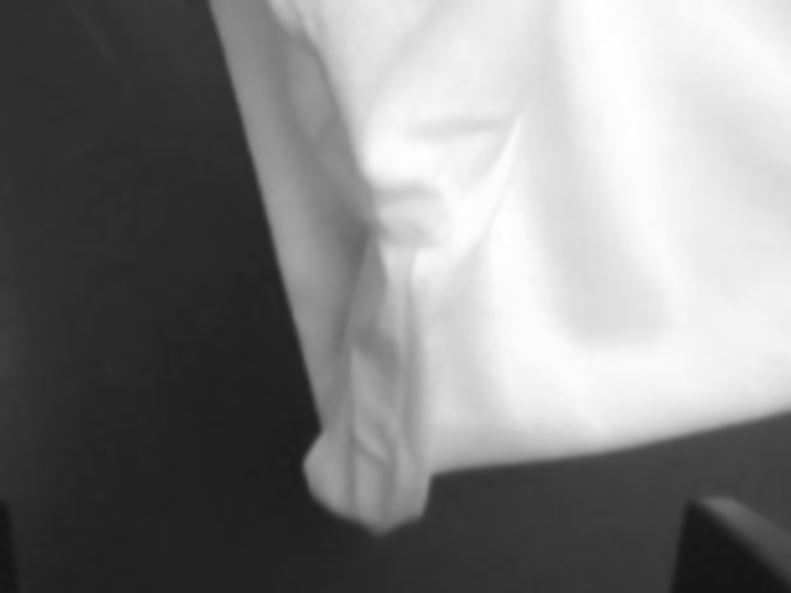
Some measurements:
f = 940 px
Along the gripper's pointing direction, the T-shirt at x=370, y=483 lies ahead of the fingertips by 1.9 inches.
